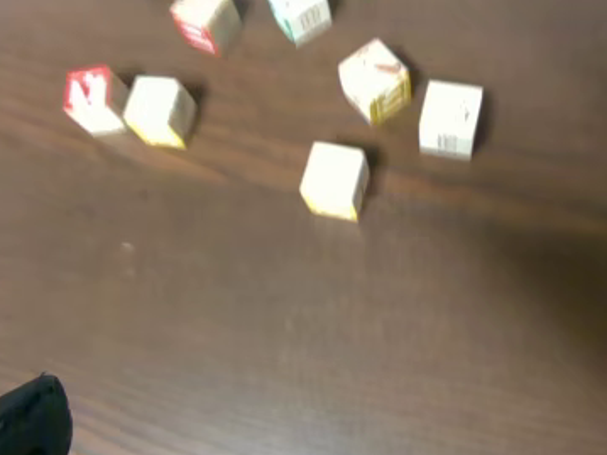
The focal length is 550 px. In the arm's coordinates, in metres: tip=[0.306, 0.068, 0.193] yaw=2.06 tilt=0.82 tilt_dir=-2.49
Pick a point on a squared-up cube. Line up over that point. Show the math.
Squared-up cube: at (203, 7)
Where the gripper would land: (402, 438)
Error right in the picture ≈ -0.115 m
Error up in the picture ≈ 0.259 m
Picture right, in the arm's axes = (cos(yaw), sin(yaw)) = (cos(2.06), sin(2.06)) = (-0.470, 0.883)
Picture up, in the arm's axes = (-sin(yaw), cos(yaw)) = (-0.883, -0.470)
Move = error right * picture right + error up * picture up = -0.115 * (-0.470, 0.883) + 0.259 * (-0.883, -0.470) = (-0.175, -0.223) m
New position = tip + move = (0.306, 0.068) + (-0.175, -0.223) = (0.131, -0.155) m
Length of the move = sqrt((-0.175)^2 + (-0.223)^2) = 0.283 m
Lined up before the move (within 0.02 m)? 0.283 >= 0.02, so no
